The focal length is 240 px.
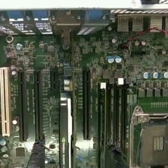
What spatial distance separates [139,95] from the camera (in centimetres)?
31.6

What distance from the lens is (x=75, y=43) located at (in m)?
0.305

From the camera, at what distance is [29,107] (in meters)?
0.308

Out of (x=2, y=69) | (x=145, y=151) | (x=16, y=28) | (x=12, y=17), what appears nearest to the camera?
(x=12, y=17)

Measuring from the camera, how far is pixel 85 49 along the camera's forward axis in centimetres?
30.7

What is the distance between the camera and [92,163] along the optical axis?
325mm

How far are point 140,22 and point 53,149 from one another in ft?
0.635

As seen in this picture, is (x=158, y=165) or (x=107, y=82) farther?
(x=158, y=165)

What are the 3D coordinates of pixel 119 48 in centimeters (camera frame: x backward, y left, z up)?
(-31.1, -4.5, 4.5)

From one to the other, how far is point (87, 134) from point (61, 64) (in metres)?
0.097

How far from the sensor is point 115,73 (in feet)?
1.013

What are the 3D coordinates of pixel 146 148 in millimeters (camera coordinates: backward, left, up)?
(-329, -81, -85)

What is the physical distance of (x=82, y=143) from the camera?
320 millimetres

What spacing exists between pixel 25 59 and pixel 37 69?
20 millimetres

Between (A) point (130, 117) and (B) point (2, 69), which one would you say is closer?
(B) point (2, 69)

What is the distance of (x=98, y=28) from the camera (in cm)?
22.3

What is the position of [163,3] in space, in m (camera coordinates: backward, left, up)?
(-0.161, -0.051, 0.053)

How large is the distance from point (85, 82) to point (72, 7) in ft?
0.521

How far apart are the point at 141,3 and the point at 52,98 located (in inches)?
7.22

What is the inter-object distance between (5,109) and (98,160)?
13.9 cm

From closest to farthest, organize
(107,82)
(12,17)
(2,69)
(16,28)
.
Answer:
(12,17), (16,28), (2,69), (107,82)

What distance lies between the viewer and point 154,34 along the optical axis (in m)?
0.314

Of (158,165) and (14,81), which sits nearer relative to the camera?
(14,81)
